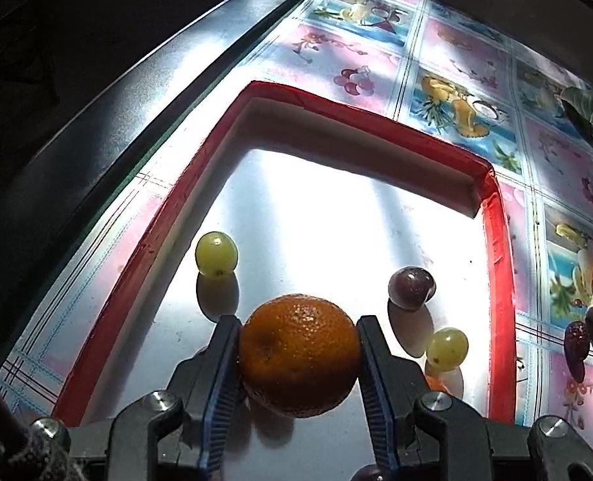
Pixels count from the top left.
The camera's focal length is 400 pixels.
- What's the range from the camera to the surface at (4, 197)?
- 21.1 cm
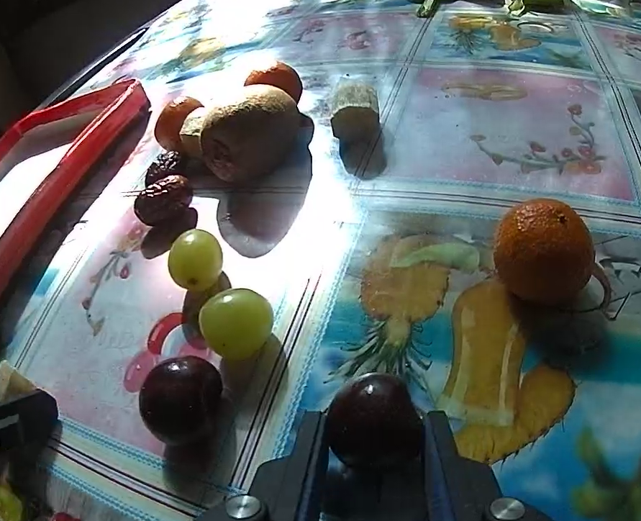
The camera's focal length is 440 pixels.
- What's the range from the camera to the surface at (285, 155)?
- 23.4 cm
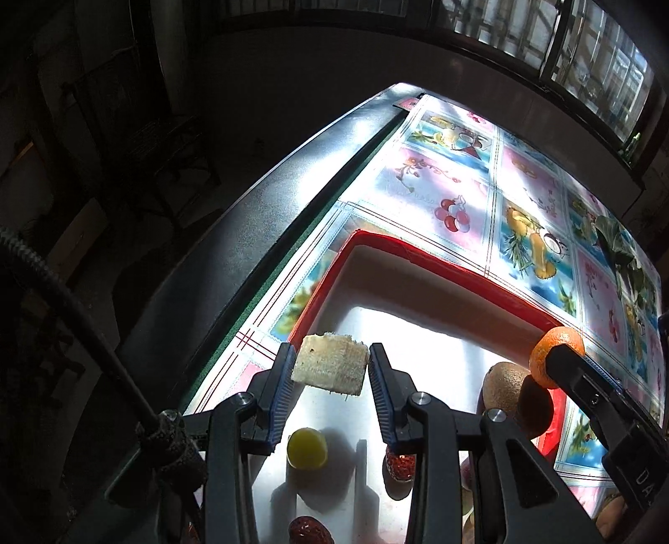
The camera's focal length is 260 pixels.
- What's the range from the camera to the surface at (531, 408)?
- 10.5 cm
